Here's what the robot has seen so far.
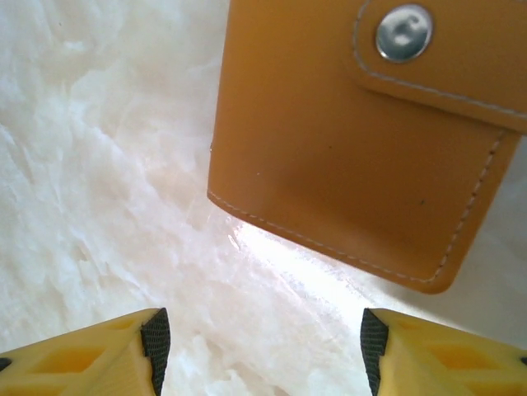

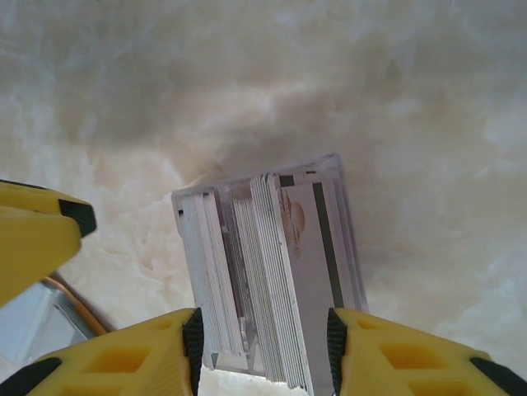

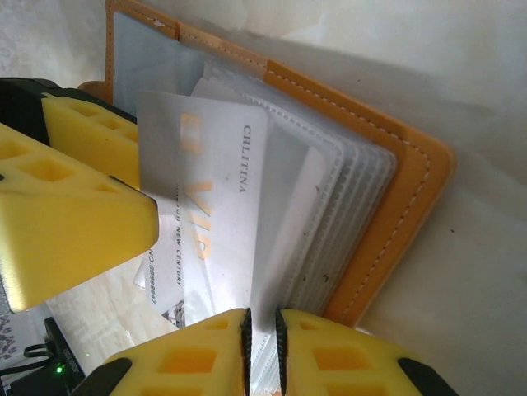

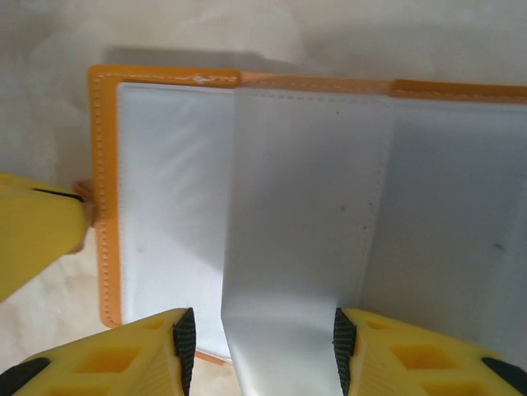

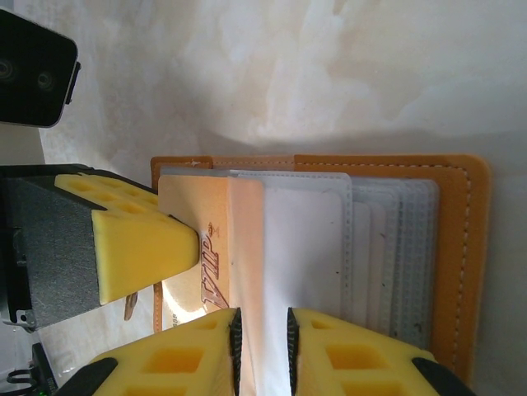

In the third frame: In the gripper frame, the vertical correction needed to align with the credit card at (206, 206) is 2.9 centimetres up.
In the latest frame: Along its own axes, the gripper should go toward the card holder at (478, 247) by 5.1 centimetres right and 2.9 centimetres up.
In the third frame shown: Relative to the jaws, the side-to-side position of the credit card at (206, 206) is 1.8 centimetres left.
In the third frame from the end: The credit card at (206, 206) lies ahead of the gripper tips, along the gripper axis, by 1.8 centimetres.
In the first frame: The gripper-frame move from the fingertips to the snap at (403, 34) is 2.6 centimetres right, 7.4 centimetres up and 0.1 centimetres forward.
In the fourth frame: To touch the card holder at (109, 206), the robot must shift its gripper 6.0 centimetres left, 1.6 centimetres up and 4.3 centimetres forward.
